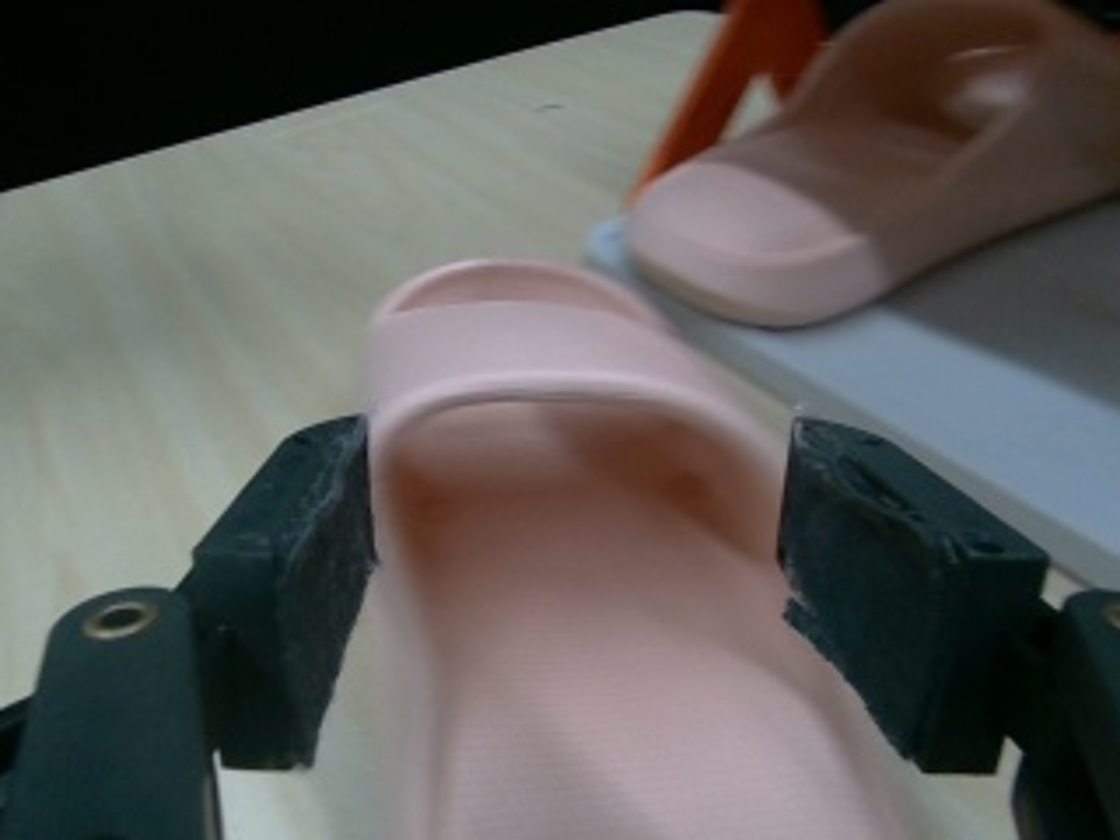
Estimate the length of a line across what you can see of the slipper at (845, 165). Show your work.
Real size ≈ 19.2 cm
Edges: (634, 260), (1117, 45)
Size in pixels = √((1117 - 634)² + (260 - 45)²) = 529 px
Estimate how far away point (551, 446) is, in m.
0.212
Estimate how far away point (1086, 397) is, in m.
0.221
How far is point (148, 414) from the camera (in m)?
0.263
